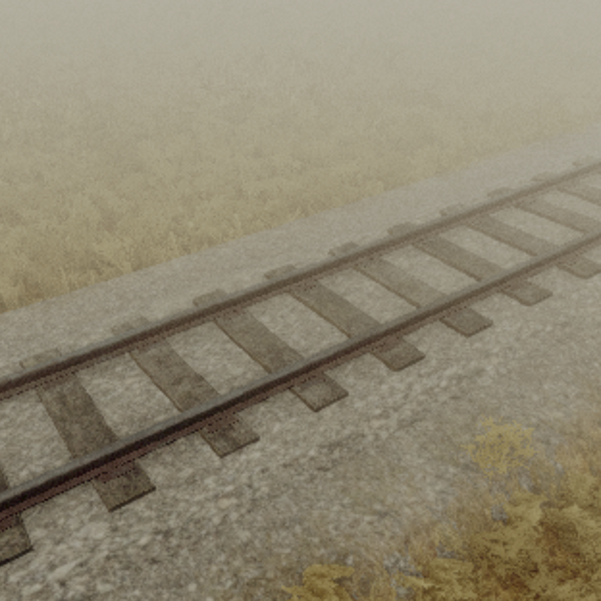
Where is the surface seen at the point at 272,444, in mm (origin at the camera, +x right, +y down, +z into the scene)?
(-265, 1361, 5613)

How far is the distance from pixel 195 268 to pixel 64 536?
4687 millimetres

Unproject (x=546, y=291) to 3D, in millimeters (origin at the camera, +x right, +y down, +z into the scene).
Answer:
(2990, -43, 7858)

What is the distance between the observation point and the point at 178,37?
21.6 meters

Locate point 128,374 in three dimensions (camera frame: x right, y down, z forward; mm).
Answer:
(-1853, 819, 6451)

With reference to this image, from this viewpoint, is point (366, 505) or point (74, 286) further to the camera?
point (74, 286)

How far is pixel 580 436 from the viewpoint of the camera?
614cm

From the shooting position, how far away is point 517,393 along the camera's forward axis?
21.4ft

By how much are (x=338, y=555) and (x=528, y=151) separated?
1031 centimetres

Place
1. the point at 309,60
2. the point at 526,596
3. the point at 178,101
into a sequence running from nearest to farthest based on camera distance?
the point at 526,596
the point at 178,101
the point at 309,60

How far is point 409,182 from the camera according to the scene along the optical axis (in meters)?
11.8

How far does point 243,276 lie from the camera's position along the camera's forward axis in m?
8.25

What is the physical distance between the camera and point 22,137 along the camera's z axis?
13389 mm

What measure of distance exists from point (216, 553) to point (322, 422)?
1.68m

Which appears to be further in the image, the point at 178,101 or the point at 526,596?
the point at 178,101

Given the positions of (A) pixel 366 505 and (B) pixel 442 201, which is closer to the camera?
(A) pixel 366 505

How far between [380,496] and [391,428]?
33.5 inches

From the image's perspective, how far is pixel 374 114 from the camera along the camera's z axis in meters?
15.1

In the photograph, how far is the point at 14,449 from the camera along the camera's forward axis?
216 inches

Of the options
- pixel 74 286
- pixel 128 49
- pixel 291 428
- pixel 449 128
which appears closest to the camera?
pixel 291 428

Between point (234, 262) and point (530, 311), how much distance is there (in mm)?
3951

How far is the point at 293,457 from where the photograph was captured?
5.53m

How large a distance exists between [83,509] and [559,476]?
4396 millimetres
